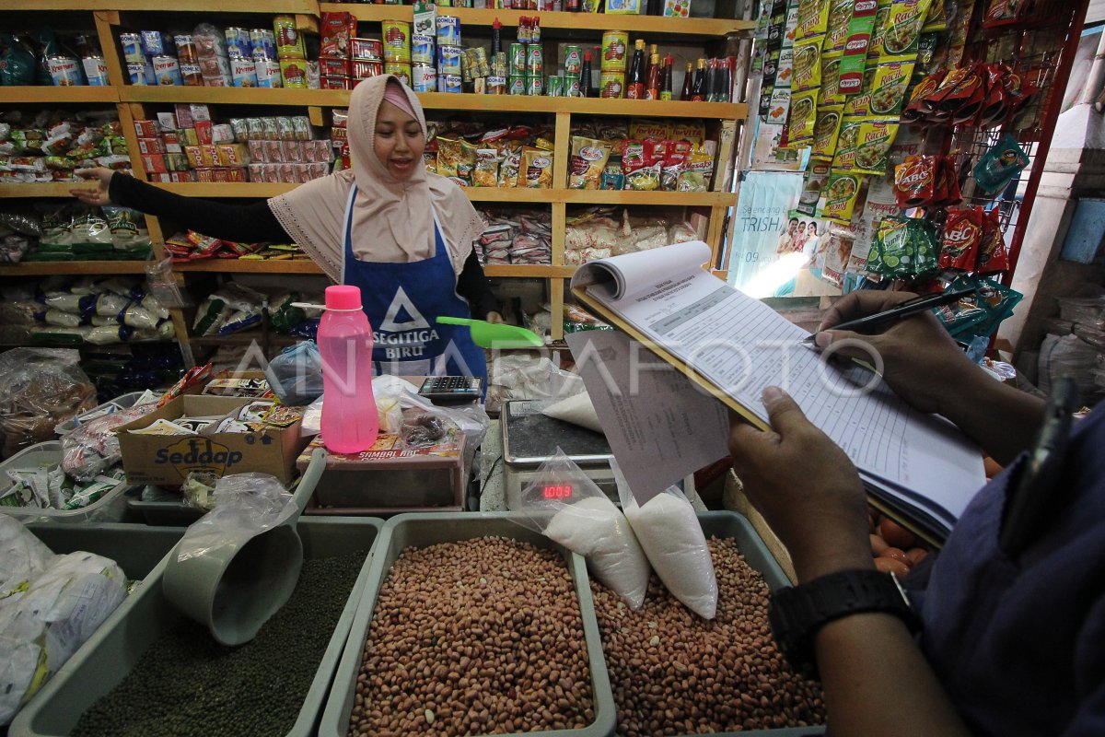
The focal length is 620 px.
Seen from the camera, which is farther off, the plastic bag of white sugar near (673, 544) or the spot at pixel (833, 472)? plastic bag of white sugar near (673, 544)
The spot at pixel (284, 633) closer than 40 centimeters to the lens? no
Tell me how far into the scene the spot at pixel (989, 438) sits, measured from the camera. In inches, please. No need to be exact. 20
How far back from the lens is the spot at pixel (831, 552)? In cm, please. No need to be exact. 40
